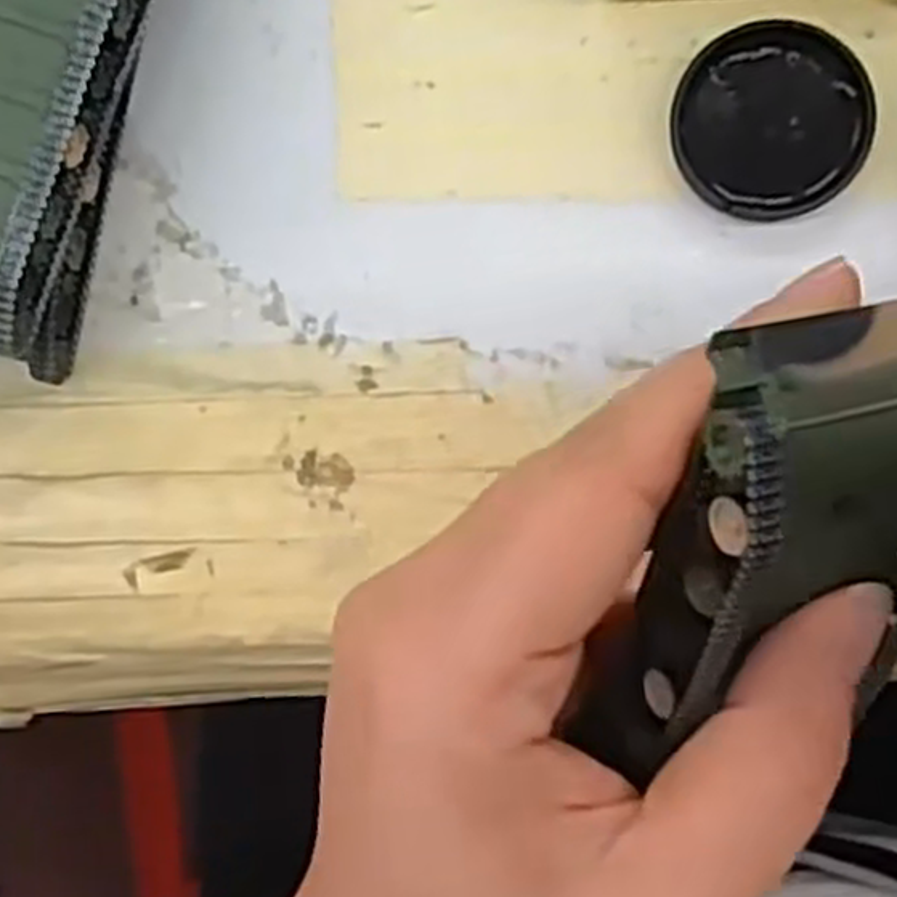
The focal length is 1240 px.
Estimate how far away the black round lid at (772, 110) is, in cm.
23.3
